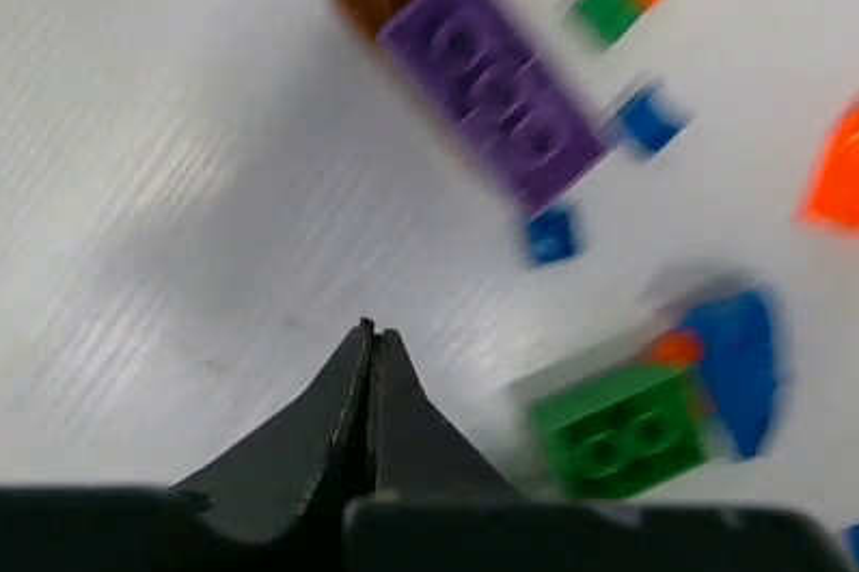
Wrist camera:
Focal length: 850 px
If a grasp were aimed at the exact centre of this view, on which side of the gripper would the green brick at 618,432 be, left or right?
right
Dragging a cursor across the photo from the left edge to the right edge, which would it pass first, the green brick at 618,432 or the purple brick at 456,39?
the purple brick
